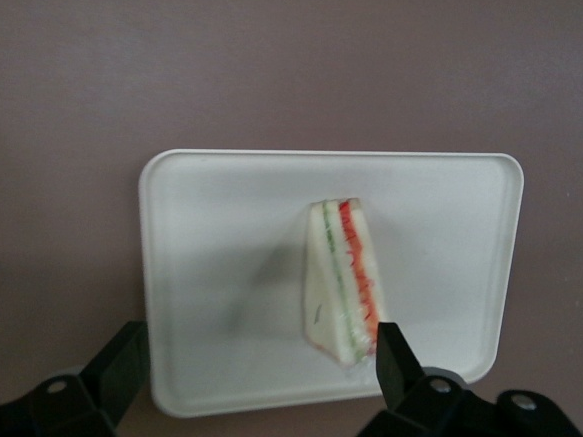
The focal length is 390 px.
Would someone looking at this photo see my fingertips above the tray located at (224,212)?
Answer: no
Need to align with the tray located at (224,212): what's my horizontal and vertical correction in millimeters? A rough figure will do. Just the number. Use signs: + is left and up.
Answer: (51, 11)
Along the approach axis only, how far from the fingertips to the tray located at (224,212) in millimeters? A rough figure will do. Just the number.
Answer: 196
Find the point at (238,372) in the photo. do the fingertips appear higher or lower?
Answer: higher
